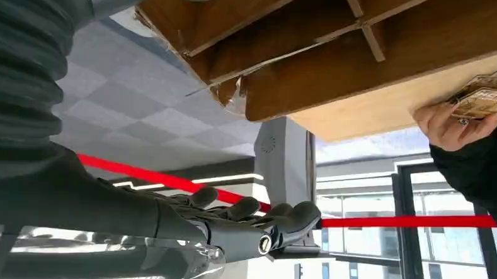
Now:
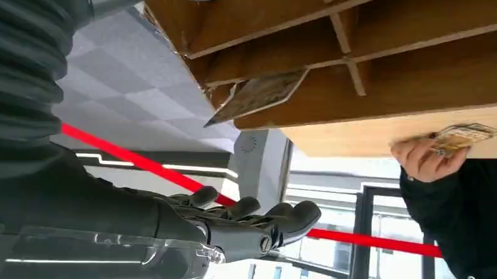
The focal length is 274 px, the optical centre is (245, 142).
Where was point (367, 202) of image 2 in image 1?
[404, 182]
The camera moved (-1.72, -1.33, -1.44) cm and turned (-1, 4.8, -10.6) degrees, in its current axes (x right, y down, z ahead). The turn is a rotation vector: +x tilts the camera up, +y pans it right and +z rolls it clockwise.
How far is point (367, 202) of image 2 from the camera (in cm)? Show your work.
In image 1: (404, 182)
Lens distortion: small
Corrected for the turn = (404, 182) rotated by (1, -4.8, 10.6) degrees = (365, 201)
Shift in x = 365 - 367 = -2 px, too small to triangulate
Depth by eye: about 334.6 cm
